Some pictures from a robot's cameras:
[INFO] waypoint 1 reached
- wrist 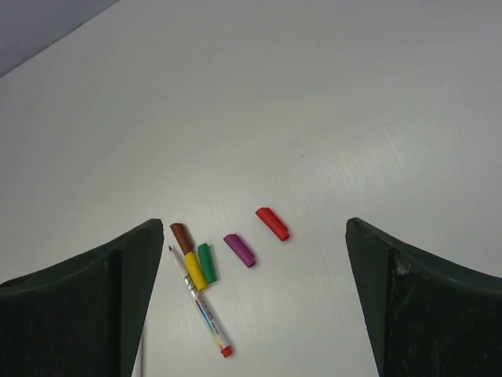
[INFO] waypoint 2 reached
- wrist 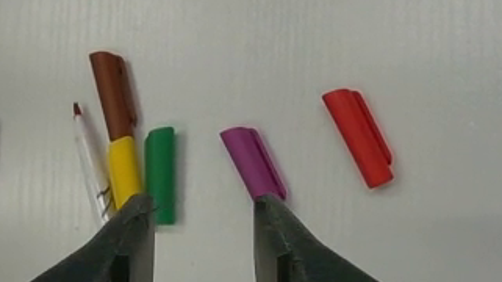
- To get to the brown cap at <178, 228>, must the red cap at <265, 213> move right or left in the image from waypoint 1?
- left
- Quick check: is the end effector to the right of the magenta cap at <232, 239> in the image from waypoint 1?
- yes
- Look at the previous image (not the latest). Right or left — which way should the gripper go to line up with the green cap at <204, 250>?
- left
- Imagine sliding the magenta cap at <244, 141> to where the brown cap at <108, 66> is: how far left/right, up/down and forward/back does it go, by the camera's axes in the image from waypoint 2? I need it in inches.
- left 2.3 inches, then up 1.3 inches, then forward 0.8 inches
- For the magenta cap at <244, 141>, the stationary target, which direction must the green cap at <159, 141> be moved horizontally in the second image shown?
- right
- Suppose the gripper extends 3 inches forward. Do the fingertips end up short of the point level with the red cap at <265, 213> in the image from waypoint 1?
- yes
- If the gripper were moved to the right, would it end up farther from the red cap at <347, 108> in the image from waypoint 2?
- no
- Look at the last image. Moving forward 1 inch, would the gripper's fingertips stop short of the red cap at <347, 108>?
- yes
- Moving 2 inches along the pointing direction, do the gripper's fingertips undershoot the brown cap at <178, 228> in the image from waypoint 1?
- yes
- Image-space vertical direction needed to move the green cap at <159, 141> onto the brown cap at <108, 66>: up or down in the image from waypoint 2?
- up
